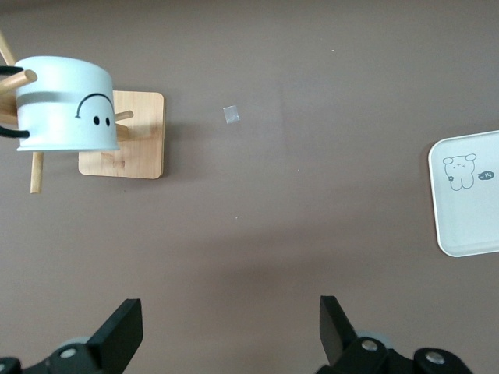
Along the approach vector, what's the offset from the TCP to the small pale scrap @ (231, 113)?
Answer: 41.1 cm ahead.
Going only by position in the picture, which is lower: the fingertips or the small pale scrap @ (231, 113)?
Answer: In the picture, the fingertips appear lower than the small pale scrap @ (231, 113).
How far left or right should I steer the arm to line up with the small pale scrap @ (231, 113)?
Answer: Roughly 2.9 cm left.
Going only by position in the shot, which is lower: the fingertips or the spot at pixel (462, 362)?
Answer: In the shot, the spot at pixel (462, 362) appears lower than the fingertips.
